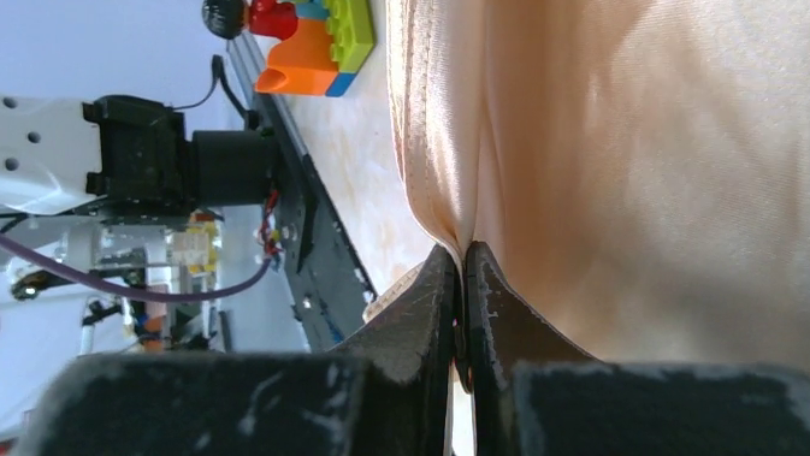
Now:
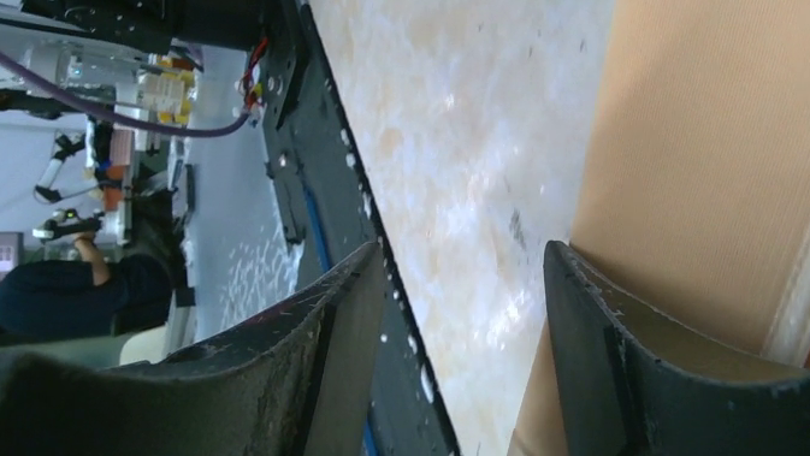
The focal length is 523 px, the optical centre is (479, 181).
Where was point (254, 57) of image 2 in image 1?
[267, 208]
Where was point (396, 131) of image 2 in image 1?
[402, 267]
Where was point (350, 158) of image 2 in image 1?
[368, 294]
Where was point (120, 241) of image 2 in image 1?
hidden
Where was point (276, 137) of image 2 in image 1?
[298, 281]
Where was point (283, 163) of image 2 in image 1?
[308, 304]
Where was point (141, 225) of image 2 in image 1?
hidden
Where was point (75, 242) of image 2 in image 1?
hidden
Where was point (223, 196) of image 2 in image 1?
[257, 340]
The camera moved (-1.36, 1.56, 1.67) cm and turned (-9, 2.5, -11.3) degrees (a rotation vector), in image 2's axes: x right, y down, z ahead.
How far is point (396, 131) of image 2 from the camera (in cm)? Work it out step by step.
Same point in image 1: (402, 267)
Lens distortion: small
Corrected for the turn = (402, 267) rotated by (9, -2.5, 11.3) degrees = (372, 166)
Disparity in y = 166 - 131 = 35 px
Pixels from centre = 166 - 181 = -15 px
Depth = (focal length * move down - pixels from centre * move ahead) / disparity = (523 * 1.56 - (-15) * 1.67) / 35 = (815.88 - (-25.05)) / 35 = 840.93 / 35 = 24.0 cm
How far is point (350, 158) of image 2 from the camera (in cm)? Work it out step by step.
Same point in image 1: (368, 294)
Lens distortion: small
Corrected for the turn = (368, 294) rotated by (9, -2.5, 11.3) degrees = (334, 186)
Disparity in y = 186 - 158 = 28 px
Pixels from centre = 186 - 181 = 5 px
Depth = (focal length * move down - pixels from centre * move ahead) / disparity = (523 * 1.56 - 5 * 1.67) / 28 = (815.88 - 8.35) / 28 = 807.53 / 28 = 28.8 cm
